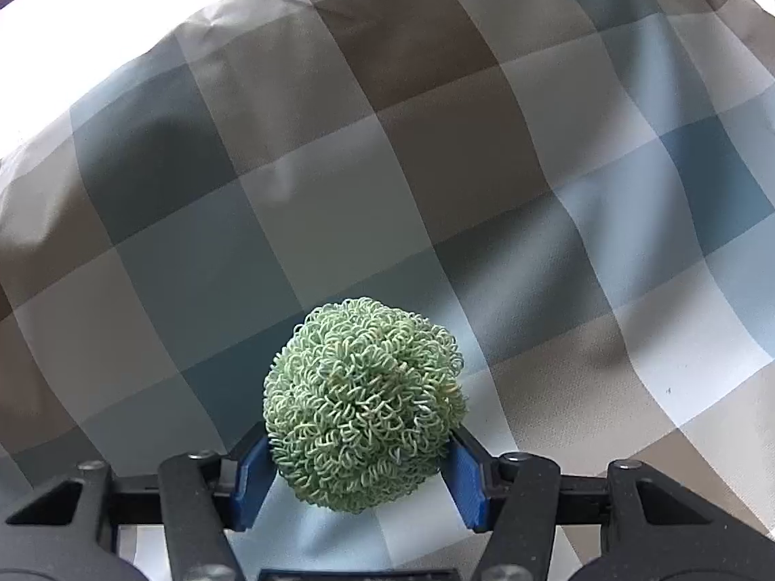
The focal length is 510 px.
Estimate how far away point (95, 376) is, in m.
0.211
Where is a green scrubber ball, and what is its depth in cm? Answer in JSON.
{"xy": [365, 403], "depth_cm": 11.5}
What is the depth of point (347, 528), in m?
0.190
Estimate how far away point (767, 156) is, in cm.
20.7
